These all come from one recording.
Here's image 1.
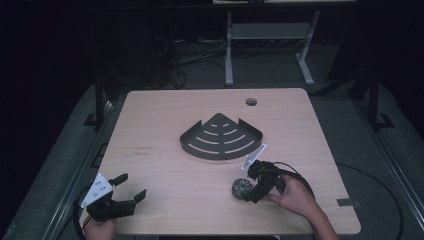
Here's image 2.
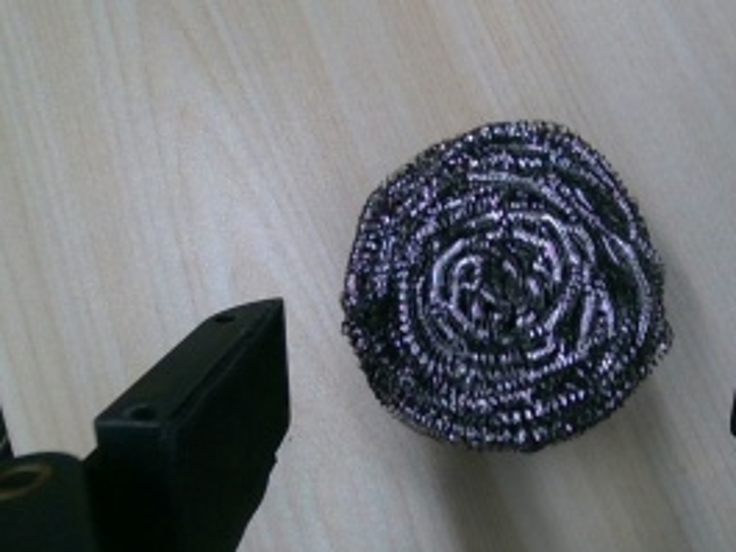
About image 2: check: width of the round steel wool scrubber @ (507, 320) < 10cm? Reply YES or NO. YES.
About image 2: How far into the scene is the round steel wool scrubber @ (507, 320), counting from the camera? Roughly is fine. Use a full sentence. The distance from the camera to the round steel wool scrubber @ (507, 320) comes out to 10cm.
